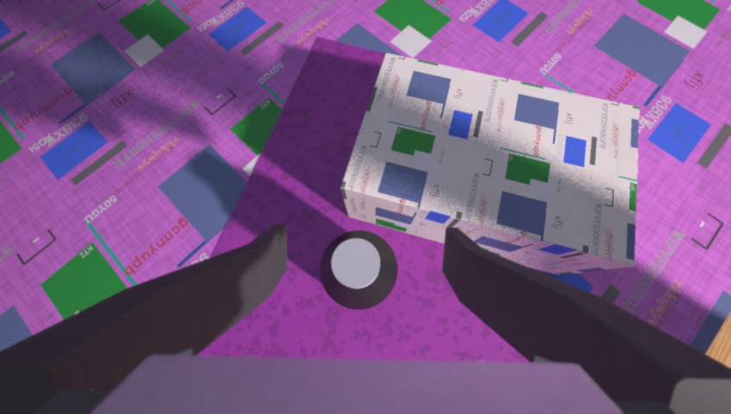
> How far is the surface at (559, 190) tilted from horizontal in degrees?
about 0 deg
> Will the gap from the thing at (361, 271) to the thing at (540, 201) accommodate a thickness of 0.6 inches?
yep
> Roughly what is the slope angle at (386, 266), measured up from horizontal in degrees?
about 58 deg
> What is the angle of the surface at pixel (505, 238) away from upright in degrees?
about 0 deg
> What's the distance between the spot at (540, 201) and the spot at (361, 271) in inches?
about 5.9 inches
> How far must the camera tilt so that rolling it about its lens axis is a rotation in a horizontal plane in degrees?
about 17 deg
